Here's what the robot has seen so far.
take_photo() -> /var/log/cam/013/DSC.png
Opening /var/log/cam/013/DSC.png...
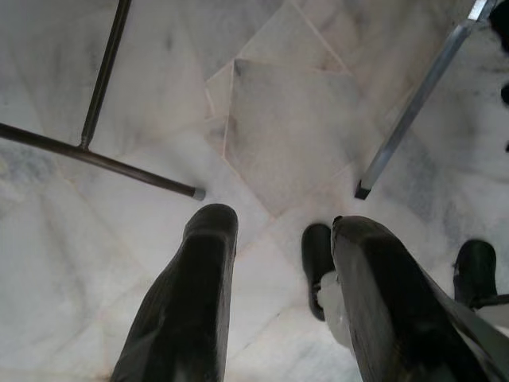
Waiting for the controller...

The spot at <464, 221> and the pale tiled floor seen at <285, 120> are 0.418 metres apart.
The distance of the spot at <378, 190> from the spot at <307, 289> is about 0.252 metres.
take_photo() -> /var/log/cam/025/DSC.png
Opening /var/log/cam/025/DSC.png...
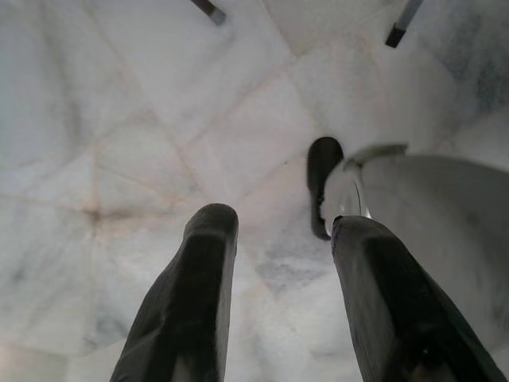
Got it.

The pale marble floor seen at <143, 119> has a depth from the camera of 0.644 metres.
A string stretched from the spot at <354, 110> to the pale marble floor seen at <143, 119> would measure 0.412 metres.
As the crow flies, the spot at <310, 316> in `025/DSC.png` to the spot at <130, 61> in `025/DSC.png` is 0.625 metres.
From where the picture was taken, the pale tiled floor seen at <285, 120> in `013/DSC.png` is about 0.676 metres away.
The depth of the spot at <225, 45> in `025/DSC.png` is 0.616 metres.
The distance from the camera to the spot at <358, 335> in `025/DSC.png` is 0.078 metres.
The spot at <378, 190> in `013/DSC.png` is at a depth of 0.663 metres.
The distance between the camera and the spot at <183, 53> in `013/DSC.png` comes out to 0.692 metres.
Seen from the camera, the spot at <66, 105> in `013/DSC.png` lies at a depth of 0.708 metres.
